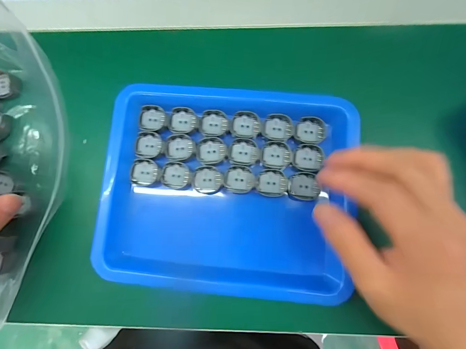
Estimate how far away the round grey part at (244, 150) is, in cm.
23.1
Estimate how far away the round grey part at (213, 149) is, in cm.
23.3
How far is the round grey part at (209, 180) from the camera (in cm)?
23.0
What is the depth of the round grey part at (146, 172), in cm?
23.4
